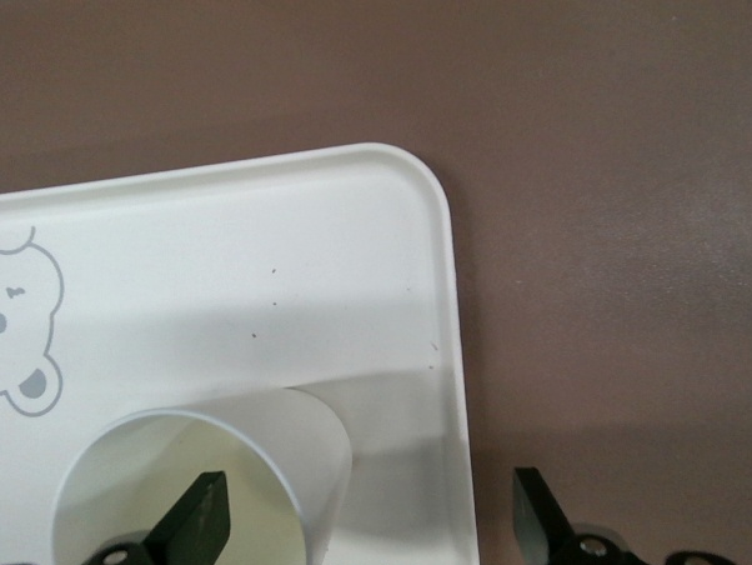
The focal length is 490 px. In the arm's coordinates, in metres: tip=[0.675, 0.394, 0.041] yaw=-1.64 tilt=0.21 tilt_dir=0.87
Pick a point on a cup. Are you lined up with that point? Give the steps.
Cup: at (314, 451)
Going straight down, the gripper lands at: (392, 444)
Gap right in the image ≈ -0.016 m
Gap up in the image ≈ 0.013 m
Image right, in the arm's axes = (cos(yaw), sin(yaw)) = (cos(-1.64), sin(-1.64)) = (-0.069, -0.998)
Image up, in the arm's axes = (-sin(yaw), cos(yaw)) = (0.998, -0.069)
Move = gap right · image right + gap up · image up = -0.016 · (-0.069, -0.998) + 0.013 · (0.998, -0.069) = (0.014, 0.015) m
Target = tip + move = (0.675, 0.394) + (0.014, 0.015) = (0.689, 0.409) m
Length of the move = √(0.014² + 0.015²) = 0.021 m
Lined up (within 0.02 m)? 0.021 ≥ 0.02, so no
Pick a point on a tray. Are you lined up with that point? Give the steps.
Tray: at (250, 250)
Going straight down, the gripper lands at: (392, 444)
Gap right in the image ≈ -0.063 m
Gap up in the image ≈ 0.084 m
Image right, in the arm's axes = (cos(yaw), sin(yaw)) = (cos(-1.64), sin(-1.64)) = (-0.069, -0.998)
Image up, in the arm's axes = (-sin(yaw), cos(yaw)) = (0.998, -0.069)
Move = gap right · image right + gap up · image up = -0.063 · (-0.069, -0.998) + 0.084 · (0.998, -0.069) = (0.088, 0.057) m
Target = tip + move = (0.675, 0.394) + (0.088, 0.057) = (0.763, 0.451) m
Length of the move = √(0.088² + 0.057²) = 0.105 m
Lined up (within 0.02 m)? 0.105 ≥ 0.02, so no
